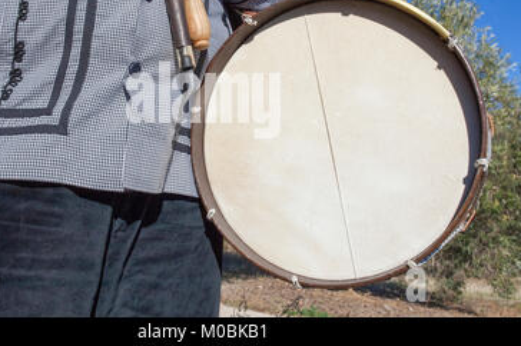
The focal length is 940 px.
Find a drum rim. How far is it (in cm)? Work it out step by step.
Position in the image: (202, 113)
Opposite edges: (236, 30), (431, 253)
Size in pixels = sqrt((431 - 236)^2 + (253 - 30)^2) = 296 px
Actual size: about 40.4 cm
Distance = focal length * actual size / size in pixels = 940 * 40.4 / 296 = 128.3 cm
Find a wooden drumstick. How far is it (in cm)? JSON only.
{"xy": [193, 6], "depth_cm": 123.1}
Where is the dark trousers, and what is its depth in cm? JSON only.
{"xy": [53, 252], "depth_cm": 115.1}
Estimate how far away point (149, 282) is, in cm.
123.0
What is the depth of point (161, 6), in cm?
125.9
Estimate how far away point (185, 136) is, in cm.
127.7
